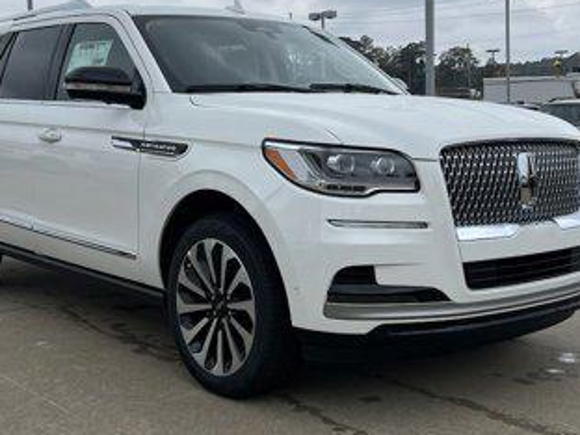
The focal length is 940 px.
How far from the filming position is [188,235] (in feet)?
14.9

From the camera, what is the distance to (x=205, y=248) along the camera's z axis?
176 inches

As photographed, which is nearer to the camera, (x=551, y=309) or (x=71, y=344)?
(x=551, y=309)

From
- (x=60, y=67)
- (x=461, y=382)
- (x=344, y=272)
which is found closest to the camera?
(x=344, y=272)

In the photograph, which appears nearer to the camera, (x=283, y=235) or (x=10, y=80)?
(x=283, y=235)

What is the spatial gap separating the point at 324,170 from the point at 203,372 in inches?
49.6

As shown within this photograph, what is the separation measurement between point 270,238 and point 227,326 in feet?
1.95

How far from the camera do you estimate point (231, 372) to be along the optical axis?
14.5 ft

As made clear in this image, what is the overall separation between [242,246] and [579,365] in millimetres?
2091

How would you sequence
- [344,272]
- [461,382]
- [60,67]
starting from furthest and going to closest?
1. [60,67]
2. [461,382]
3. [344,272]

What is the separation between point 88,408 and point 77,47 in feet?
7.62

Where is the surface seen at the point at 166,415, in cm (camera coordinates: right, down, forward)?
(-56, 90, 430)

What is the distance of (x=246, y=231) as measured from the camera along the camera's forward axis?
168 inches

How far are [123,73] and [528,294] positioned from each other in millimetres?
2285

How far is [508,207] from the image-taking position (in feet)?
13.9

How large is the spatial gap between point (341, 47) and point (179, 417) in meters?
2.89

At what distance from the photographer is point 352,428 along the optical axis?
163 inches

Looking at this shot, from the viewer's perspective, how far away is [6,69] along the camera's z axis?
641cm

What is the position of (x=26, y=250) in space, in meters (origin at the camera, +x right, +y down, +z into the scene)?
(-1.69, 0.21, 6.04)

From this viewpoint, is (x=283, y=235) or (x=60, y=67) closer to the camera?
(x=283, y=235)

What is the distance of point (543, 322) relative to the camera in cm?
435

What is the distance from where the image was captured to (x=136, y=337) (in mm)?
5670

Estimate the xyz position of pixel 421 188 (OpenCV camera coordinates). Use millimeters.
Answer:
(551, -122, 3947)
